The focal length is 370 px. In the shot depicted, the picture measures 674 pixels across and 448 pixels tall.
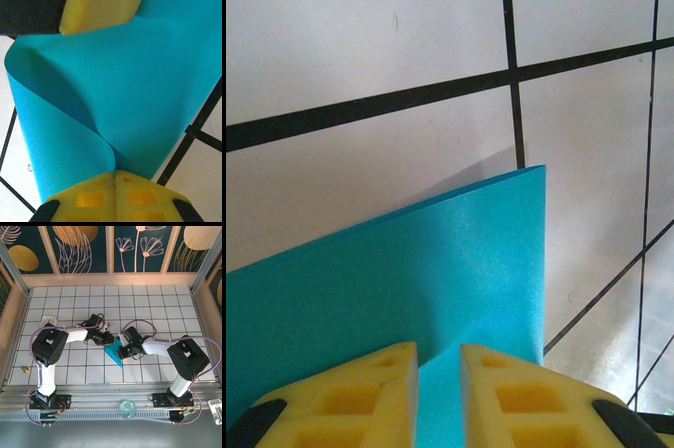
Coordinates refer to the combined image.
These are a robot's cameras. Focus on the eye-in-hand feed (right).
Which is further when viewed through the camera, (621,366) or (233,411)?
(621,366)

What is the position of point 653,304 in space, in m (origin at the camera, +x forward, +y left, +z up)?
(0.230, -0.123, -0.049)

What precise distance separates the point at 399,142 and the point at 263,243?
1.36 inches

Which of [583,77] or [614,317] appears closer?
[583,77]

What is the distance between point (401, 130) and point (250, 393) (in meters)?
0.059

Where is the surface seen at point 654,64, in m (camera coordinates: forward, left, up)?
(0.168, -0.091, 0.071)

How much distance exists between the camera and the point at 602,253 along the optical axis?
6.47 inches

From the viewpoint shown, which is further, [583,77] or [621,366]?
[621,366]

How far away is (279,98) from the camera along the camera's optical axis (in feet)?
0.201

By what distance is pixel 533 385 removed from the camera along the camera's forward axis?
0.236 ft

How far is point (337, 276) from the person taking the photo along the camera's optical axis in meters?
0.072

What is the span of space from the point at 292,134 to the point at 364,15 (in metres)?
0.027

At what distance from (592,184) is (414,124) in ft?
0.295

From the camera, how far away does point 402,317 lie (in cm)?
8.6

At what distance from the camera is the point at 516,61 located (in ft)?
0.336

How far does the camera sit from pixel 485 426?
0.192 feet

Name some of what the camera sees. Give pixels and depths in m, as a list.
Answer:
- paper [368,289]: 0.078 m

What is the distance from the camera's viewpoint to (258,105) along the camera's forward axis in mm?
59
